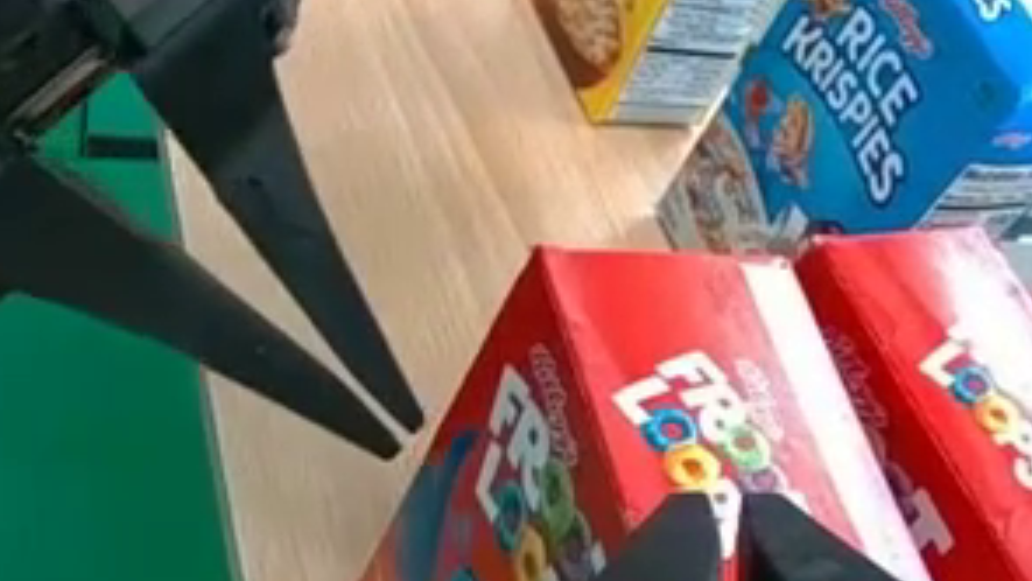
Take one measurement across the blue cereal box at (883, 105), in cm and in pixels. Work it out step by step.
Actual size ≈ 8.2 cm
Edges: (768, 29), (1031, 202)
Apparent size = sqrt((1031 - 768)^2 + (202 - 29)^2) = 315 px
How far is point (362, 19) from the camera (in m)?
0.352
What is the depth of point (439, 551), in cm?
18.8
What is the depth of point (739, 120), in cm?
31.6
